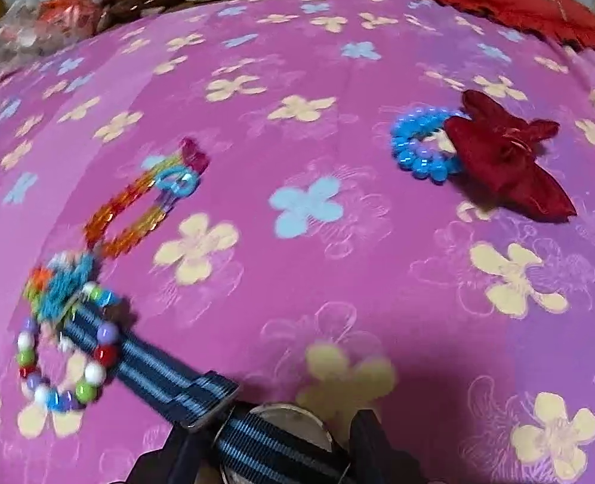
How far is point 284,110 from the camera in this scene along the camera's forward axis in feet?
0.79

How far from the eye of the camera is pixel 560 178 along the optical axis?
191 millimetres

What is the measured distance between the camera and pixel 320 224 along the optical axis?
174mm

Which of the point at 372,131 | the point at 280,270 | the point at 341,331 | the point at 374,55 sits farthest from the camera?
the point at 374,55

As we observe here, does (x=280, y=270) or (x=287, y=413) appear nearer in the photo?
(x=287, y=413)

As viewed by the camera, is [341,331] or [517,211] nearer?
[341,331]

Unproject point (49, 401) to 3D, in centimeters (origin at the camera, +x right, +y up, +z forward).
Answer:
(-10.8, -6.3, 12.2)

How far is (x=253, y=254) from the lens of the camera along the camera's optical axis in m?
0.17

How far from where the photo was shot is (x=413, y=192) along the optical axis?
0.601 feet

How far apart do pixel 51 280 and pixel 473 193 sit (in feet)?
0.71

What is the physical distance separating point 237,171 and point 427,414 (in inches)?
6.14

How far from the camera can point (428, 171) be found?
0.603 feet

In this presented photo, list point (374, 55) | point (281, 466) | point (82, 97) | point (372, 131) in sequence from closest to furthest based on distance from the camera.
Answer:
point (281, 466)
point (372, 131)
point (374, 55)
point (82, 97)

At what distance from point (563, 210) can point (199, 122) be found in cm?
23.2

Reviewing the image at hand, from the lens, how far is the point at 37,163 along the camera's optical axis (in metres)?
0.26

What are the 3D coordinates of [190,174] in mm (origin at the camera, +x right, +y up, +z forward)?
(-58, 40, 199)

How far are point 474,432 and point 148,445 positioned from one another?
0.406ft

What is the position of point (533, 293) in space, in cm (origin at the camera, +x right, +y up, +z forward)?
(10.8, -1.7, 14.3)

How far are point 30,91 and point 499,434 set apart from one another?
62.7 cm

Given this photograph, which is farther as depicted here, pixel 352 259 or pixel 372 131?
pixel 372 131

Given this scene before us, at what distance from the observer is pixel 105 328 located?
13.2 centimetres

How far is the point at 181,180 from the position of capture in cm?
19.7

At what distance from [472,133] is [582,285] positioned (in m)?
0.09
